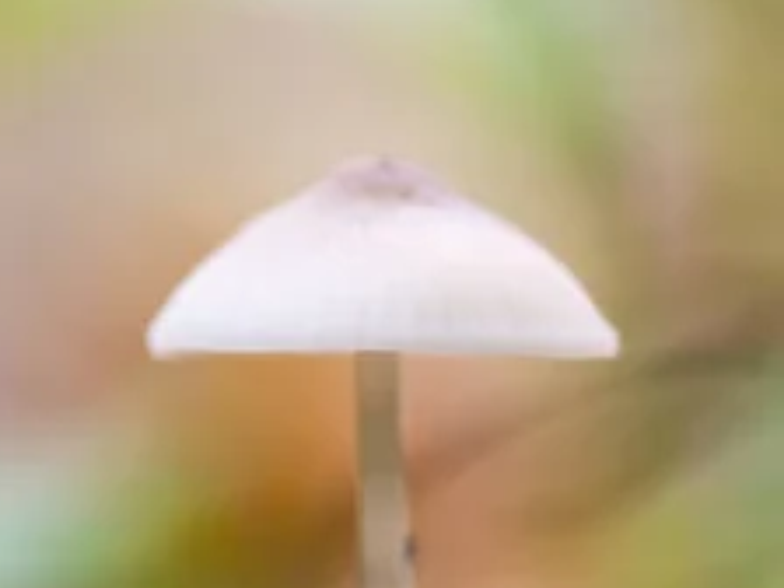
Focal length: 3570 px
- Find the depth of the white mushroom cap at (383,281).
- ~15.9 cm
